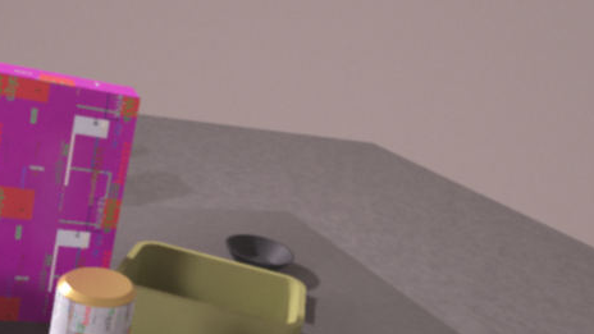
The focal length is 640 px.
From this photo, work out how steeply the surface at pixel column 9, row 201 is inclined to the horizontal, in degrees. 90
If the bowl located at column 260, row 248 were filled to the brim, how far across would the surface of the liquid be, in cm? 9
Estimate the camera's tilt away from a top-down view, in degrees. 77
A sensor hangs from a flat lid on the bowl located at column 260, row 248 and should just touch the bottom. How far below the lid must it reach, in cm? 2
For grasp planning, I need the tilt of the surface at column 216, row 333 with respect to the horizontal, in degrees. 90
